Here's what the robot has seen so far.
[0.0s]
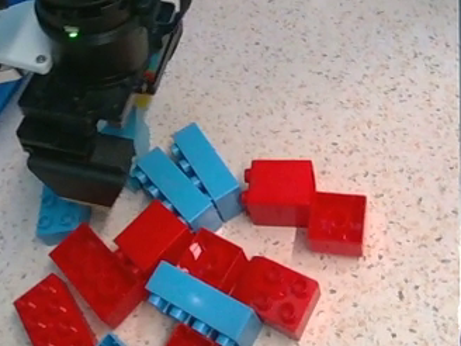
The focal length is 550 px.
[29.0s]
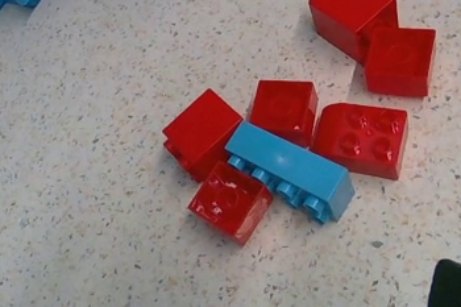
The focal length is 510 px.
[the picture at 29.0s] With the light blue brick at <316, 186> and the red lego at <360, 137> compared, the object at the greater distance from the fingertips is the red lego.
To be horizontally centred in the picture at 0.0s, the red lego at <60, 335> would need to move right.
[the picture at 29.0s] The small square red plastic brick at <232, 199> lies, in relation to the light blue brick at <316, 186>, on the left side of it in the image.
